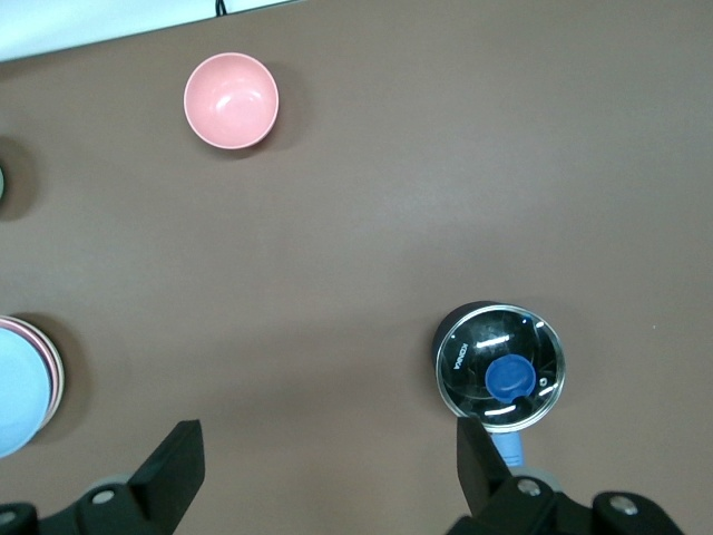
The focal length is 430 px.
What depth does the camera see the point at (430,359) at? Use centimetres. The point at (430,359) sits about 67.0 centimetres away.
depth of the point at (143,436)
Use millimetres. It's about 695 millimetres away.
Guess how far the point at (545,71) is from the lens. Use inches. The depth is 25.2 inches.
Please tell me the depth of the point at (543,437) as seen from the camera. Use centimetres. About 66.6 centimetres.
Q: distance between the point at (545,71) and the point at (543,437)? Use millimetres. 558 millimetres or so.
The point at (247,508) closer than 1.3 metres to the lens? yes
